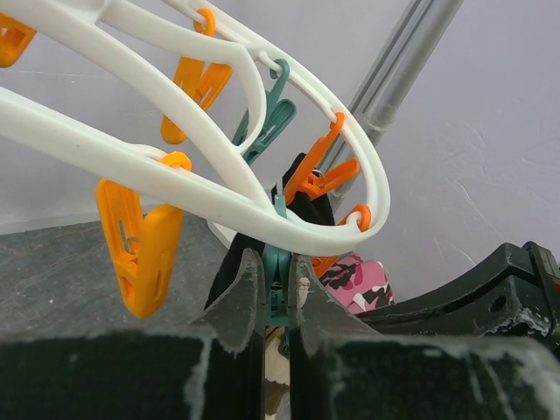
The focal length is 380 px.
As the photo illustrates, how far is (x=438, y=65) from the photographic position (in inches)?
25.09

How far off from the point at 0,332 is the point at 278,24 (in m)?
0.542

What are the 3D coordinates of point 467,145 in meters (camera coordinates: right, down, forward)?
(0.310, -0.106, 0.619)

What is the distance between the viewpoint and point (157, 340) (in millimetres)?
33

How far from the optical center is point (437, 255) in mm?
689

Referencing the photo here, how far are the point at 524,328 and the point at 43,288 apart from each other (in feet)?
1.817

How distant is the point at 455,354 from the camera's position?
32mm

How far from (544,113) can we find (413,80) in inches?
12.29

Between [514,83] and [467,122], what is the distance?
0.085 metres

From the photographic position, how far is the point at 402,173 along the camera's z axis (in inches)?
28.39

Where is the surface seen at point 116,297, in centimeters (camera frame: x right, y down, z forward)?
(-23.0, 12.4, 53.3)

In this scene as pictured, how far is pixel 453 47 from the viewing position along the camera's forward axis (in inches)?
24.12

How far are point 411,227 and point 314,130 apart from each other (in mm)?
274

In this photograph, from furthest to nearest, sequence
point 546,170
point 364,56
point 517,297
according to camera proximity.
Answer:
point 364,56, point 546,170, point 517,297

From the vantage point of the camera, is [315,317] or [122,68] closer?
[315,317]

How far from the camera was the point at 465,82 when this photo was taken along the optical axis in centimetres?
60.8

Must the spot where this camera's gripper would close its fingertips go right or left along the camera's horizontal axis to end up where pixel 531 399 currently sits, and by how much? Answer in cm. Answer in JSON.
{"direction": "right", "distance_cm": 2.0}

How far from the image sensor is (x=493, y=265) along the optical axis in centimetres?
15.4

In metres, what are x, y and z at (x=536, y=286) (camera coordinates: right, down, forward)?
(0.096, 0.029, 0.139)

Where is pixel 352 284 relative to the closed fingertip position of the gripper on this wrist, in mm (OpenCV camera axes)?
(119, 104, 472)

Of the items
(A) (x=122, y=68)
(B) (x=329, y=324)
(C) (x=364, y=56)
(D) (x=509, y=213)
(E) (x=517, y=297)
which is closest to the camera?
(B) (x=329, y=324)

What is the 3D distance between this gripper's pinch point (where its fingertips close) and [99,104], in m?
0.453

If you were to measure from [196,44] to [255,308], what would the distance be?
11.2 cm

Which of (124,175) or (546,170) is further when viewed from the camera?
(546,170)

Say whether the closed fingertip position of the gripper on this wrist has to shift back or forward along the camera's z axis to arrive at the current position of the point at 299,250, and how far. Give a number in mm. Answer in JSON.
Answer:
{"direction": "back", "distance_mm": 22}

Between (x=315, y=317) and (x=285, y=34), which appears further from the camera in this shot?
(x=285, y=34)

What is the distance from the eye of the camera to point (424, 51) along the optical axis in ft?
1.079
